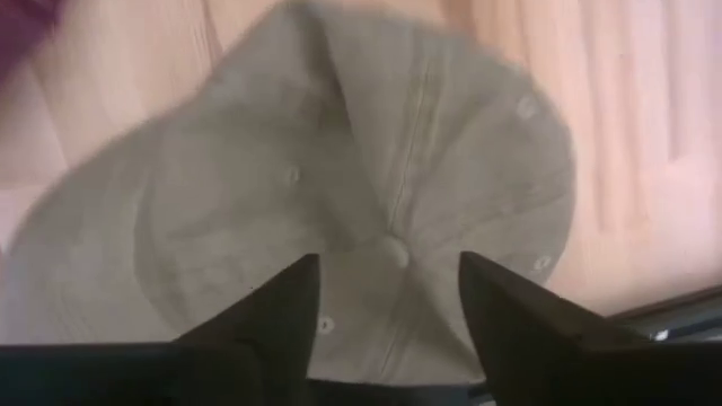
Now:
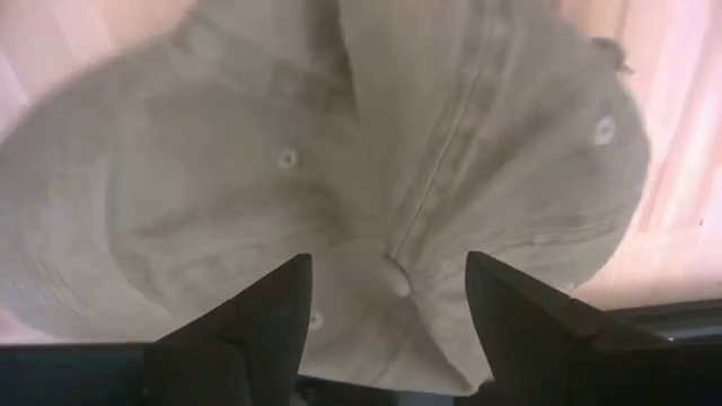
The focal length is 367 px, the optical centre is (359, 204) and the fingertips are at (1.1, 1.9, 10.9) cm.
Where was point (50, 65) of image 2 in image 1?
[91, 135]
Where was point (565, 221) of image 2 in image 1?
[521, 188]
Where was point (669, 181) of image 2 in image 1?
[607, 184]
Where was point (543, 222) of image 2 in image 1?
[504, 192]
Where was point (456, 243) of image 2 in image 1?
[440, 215]
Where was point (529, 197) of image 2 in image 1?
[486, 168]
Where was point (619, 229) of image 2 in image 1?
[567, 195]
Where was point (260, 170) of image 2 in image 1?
[268, 186]
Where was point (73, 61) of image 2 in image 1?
[112, 129]
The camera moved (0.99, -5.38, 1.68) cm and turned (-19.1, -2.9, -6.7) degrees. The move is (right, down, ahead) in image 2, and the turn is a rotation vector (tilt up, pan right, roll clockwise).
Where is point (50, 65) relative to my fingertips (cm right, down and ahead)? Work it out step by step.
Same point in image 1: (91, 135)
Lens distortion: small
Without the rotation = (91, 135) rotated by (19.1, 2.9, 6.7) degrees = (101, -35)
Shift in y = -35 - 65 = -100 px
Pixels from centre = -35 - 204 = -239 px
Depth = (focal length · move down - pixels from centre · move ahead) / shift = (367 · (-5.38) - (-239) · 1.68) / (-100) = (-1974.46 - (-401.52)) / (-100) = -1572.94 / (-100) = 15.7 cm
Right of the camera ≈ -13.4 cm
Down from the camera ≈ -6.0 cm
From the fingertips = (right, down, depth) - fingertips = (-13.4, -6.0, 15.7) - (1.1, 1.9, 10.9) = (-14.5, -7.9, 4.8) cm
If I closed now, would that point be between the fingertips? no
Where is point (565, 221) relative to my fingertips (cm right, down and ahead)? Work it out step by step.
Same point in image 1: (521, 188)
Lens distortion: small
Without the rotation = (521, 188) rotated by (19.1, 2.9, 6.7) degrees = (564, 80)
Shift in y = 80 - 221 = -141 px
Pixels from centre = 80 - 204 = -124 px
Depth = (focal length · move down - pixels from centre · move ahead) / shift = (367 · (-5.38) - (-124) · 1.68) / (-141) = (-1974.46 - (-208.32)) / (-141) = -1766.14 / (-141) = 12.5 cm
Right of the camera = (x - centre x) · depth / focal length = (565 - 359) · 12.5 / 367 = 7.0 cm
Down from the camera = (y - centre y) · depth / focal length = (221 - 204) · 12.5 / 367 = 0.6 cm
From the fingertips = (right, down, depth) - fingertips = (7.0, 0.6, 12.5) - (1.1, 1.9, 10.9) = (5.9, -1.3, 1.6) cm
If I closed now, would that point be between the fingertips? no
